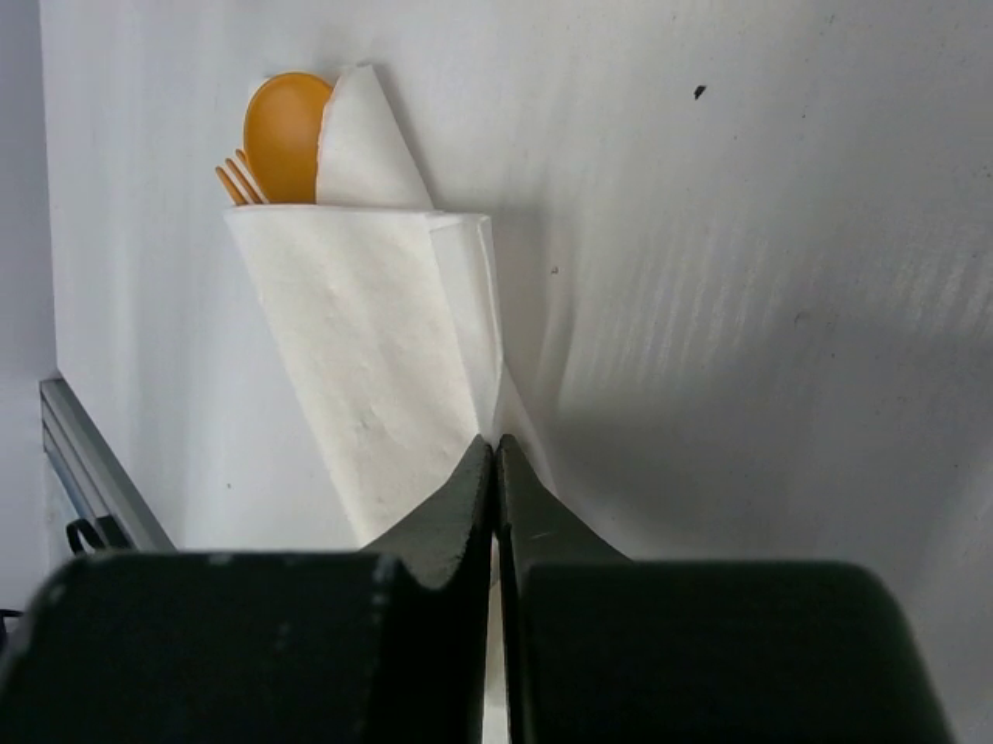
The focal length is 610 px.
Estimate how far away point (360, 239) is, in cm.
17.3
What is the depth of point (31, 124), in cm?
48.6
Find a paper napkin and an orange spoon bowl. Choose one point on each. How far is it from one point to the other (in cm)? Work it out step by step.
Paper napkin: pixel (373, 355), depth ≈ 17.8 cm
Orange spoon bowl: pixel (284, 132), depth ≈ 18.8 cm
Difference across the image ≈ 7.6 cm
Depth difference = 18.8 - 17.8 = 1.0 cm
Total distance = sqrt(difference across the image^2 + depth difference^2) = sqrt(7.6^2 + 1.0^2) = 7.7 cm
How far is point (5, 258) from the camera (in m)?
0.51
